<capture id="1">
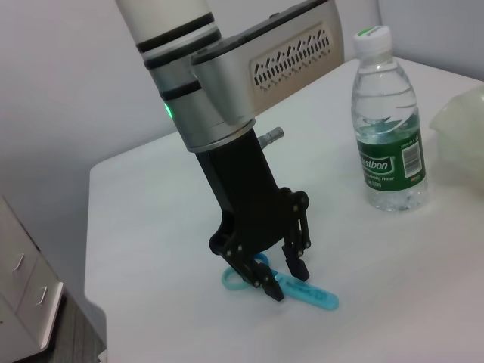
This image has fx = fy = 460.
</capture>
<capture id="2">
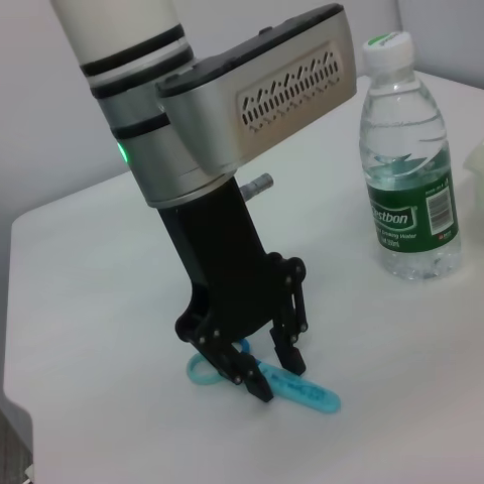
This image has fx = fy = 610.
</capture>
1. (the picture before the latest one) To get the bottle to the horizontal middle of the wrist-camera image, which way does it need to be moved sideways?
left
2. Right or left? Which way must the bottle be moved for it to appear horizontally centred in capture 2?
left
